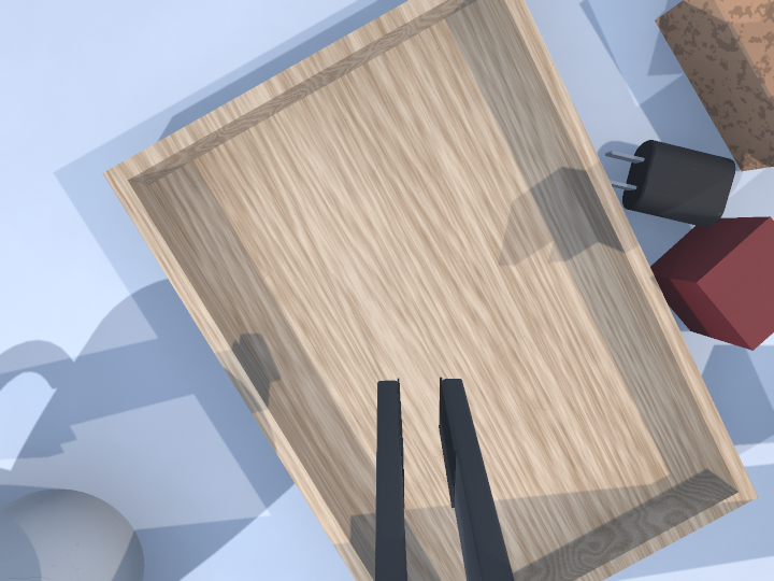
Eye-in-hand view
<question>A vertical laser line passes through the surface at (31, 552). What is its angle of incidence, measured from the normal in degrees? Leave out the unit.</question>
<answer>86</answer>
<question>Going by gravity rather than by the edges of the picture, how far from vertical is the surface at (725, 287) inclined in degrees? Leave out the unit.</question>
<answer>90</answer>
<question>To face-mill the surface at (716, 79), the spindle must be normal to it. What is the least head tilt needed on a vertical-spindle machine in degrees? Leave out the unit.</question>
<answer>90</answer>
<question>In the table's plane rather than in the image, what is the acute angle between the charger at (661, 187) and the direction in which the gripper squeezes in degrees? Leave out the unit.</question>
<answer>14</answer>
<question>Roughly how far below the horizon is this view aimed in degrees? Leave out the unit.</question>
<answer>82</answer>
